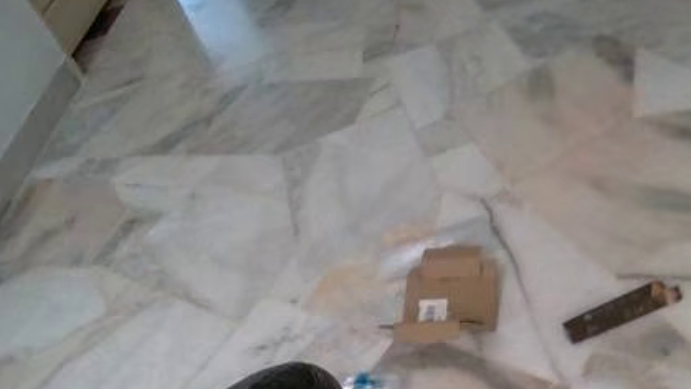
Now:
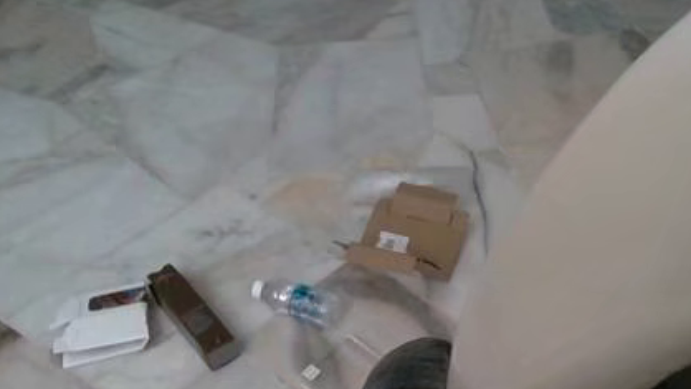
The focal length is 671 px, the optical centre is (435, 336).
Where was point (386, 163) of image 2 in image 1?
[406, 233]
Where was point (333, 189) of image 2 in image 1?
[364, 273]
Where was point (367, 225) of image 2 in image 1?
[405, 299]
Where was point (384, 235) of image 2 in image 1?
[423, 304]
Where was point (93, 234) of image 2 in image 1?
[163, 377]
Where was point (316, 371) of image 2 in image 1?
out of view
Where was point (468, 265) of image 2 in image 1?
[509, 309]
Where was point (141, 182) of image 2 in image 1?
[192, 317]
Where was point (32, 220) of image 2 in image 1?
[107, 380]
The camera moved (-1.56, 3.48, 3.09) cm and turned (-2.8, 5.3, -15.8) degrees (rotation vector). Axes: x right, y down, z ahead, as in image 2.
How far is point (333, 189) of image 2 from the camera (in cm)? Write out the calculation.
Match in image 1: (364, 273)
Lens distortion: small
Without the rotation = (364, 273) rotated by (2.8, -5.3, 15.8) degrees = (325, 213)
Parallax in y = 213 - 189 = 24 px
Pixels from centre = 213 - 336 = -123 px
Depth = (focal length * move down - pixels from centre * move ahead) / parallax = (671 * 3.48 - (-123) * 3.09) / 24 = (2335.08 - (-380.07)) / 24 = 2715.15 / 24 = 113.1 cm
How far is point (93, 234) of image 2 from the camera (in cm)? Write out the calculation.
Match in image 1: (163, 377)
Lens distortion: small
Without the rotation = (163, 377) rotated by (2.8, -5.3, 15.8) degrees = (92, 258)
Parallax in y = 258 - 234 = 24 px
Pixels from centre = 258 - 336 = -78 px
Depth = (focal length * move down - pixels from centre * move ahead) / parallax = (671 * 3.48 - (-78) * 3.09) / 24 = (2335.08 - (-241.02)) / 24 = 2576.1 / 24 = 107.3 cm
